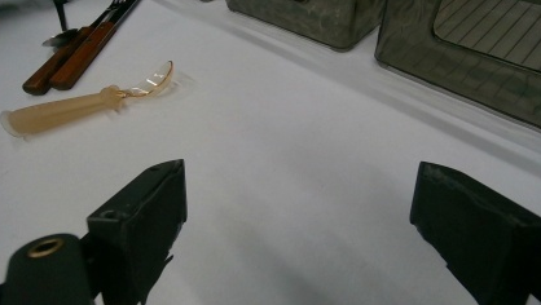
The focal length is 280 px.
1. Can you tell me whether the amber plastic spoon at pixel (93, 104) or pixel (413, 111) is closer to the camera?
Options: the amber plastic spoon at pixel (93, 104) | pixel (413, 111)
pixel (413, 111)
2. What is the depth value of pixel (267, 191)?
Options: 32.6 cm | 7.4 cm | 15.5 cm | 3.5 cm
15.5 cm
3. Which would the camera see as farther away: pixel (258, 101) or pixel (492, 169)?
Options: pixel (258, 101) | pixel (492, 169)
pixel (258, 101)
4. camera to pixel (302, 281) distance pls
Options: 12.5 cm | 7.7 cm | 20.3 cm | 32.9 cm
12.5 cm
